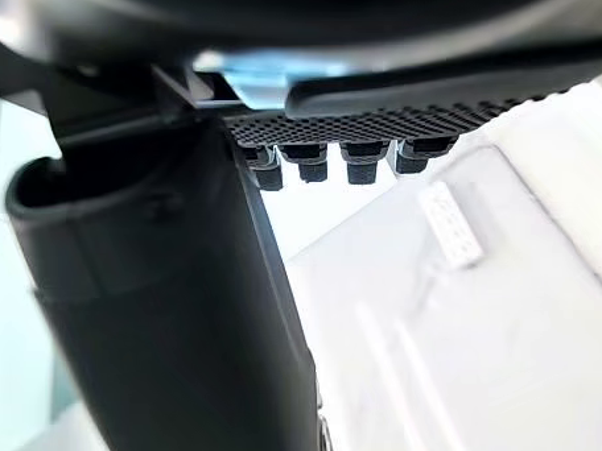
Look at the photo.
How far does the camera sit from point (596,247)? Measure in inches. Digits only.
22.0

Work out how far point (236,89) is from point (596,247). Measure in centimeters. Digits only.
66.8

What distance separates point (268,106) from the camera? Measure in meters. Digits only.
0.069

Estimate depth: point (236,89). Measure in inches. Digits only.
2.5

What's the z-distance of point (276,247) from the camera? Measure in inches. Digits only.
2.8

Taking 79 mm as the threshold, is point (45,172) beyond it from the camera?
No.

